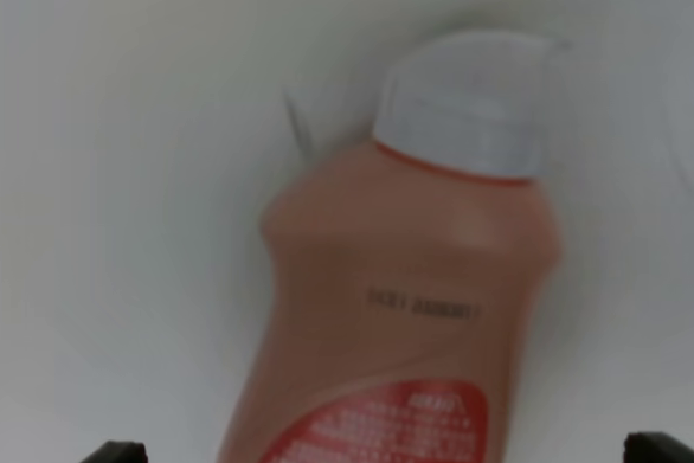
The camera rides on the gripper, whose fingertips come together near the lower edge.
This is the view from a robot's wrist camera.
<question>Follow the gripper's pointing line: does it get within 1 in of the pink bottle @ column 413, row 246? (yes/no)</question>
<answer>No</answer>
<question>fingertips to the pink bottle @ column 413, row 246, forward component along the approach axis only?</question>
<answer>0.6 cm</answer>
